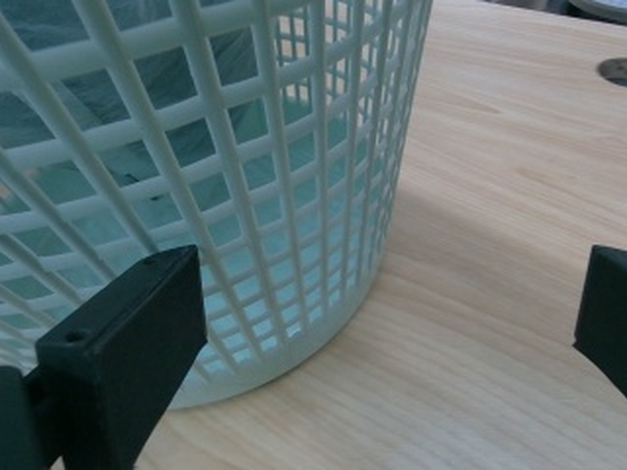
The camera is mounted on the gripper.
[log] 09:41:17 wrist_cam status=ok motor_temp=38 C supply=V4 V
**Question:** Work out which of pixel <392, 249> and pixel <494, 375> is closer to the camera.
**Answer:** Pixel <494, 375>

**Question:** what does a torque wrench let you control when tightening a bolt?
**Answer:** how much turning force is applied

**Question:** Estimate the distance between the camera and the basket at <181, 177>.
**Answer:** ~8.4 cm

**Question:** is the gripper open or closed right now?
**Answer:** the gripper is open, with a wide gap between its two black fingers.

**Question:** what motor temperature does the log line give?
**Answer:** the log line gives a motor temperature of 38 C.

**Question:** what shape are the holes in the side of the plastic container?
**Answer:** roughly square or diamond-like

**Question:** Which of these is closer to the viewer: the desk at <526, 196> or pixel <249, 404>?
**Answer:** Pixel <249, 404>

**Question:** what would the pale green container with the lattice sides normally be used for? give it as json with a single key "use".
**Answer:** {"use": "holding trash or other loose items"}

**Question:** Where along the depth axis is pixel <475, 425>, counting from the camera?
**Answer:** ~15.5 cm

